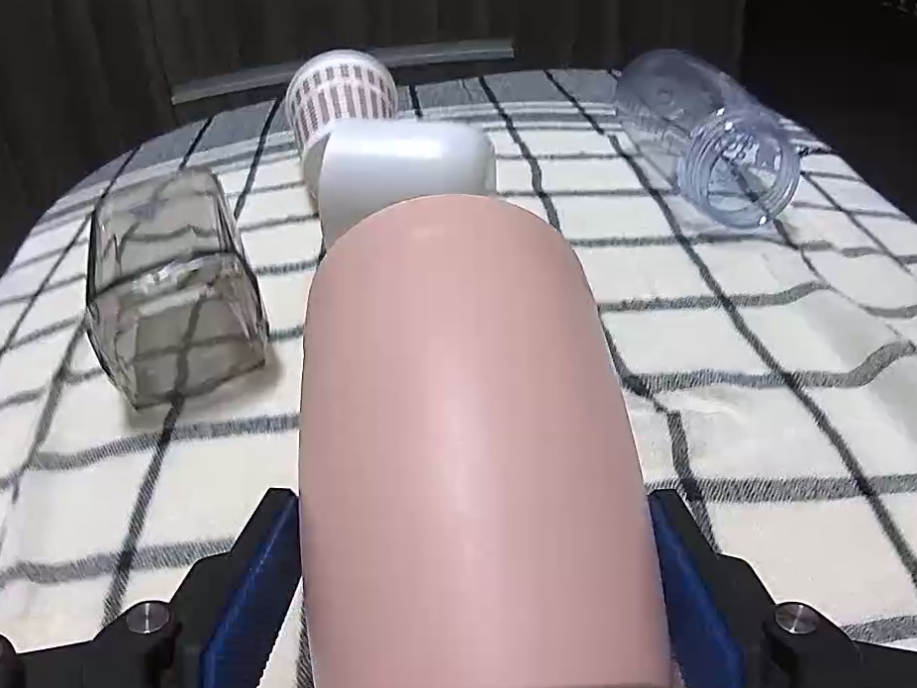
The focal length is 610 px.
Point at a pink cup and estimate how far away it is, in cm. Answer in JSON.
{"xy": [479, 562], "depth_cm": 8.2}
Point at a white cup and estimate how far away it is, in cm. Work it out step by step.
Location: (375, 164)
Edge pixels: (316, 188), (484, 134)
Apparent span = sqrt((484 - 316)^2 + (188 - 134)^2) = 176 px
Physical span ≈ 7.1 cm
Depth = focal length * physical span / apparent span = 610 * 7.1 / 176 = 24.6 cm
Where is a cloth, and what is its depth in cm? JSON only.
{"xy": [914, 450], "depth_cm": 16.3}
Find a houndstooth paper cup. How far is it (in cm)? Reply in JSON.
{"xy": [337, 84], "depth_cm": 32.5}
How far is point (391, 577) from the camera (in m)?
0.084
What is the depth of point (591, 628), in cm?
7.7
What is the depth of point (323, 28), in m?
0.868
